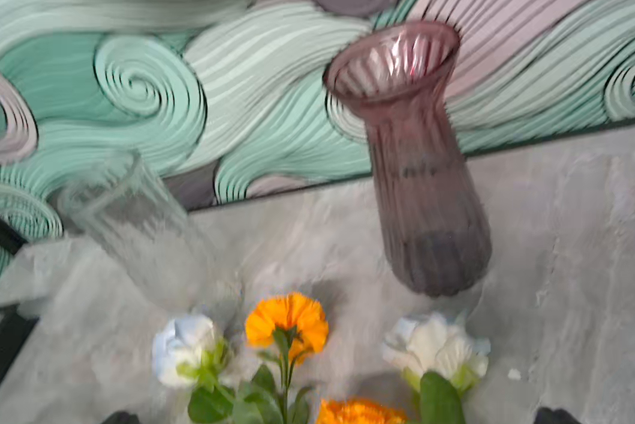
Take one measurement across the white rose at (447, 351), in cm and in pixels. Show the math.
Physical span ~ 8.0 cm
Opposite edges: (382, 348), (488, 354)
Span in pixels = sqrt((488 - 382)**2 + (354 - 348)**2) = 106 px
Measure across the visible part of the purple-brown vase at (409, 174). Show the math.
Physical span ~ 21.8 cm
Opposite edges: (387, 29), (428, 294)
Span in pixels = sqrt((428 - 387)**2 + (294 - 29)**2) = 268 px
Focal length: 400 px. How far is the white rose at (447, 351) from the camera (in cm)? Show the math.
Distance = focal length * physical span / span in pixels = 400 * 8.0 / 106 = 30.2 cm
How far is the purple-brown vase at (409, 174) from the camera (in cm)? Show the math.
Distance = focal length * physical span / span in pixels = 400 * 21.8 / 268 = 32.5 cm
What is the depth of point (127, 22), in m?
0.49
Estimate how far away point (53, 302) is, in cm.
57.5
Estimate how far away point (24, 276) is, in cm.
65.4
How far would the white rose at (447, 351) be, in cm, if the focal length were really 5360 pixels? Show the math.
Distance = focal length * physical span / span in pixels = 5360 * 8.0 / 106 = 404.5 cm
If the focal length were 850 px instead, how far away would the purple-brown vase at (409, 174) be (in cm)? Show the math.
Distance = focal length * physical span / span in pixels = 850 * 21.8 / 268 = 69.1 cm
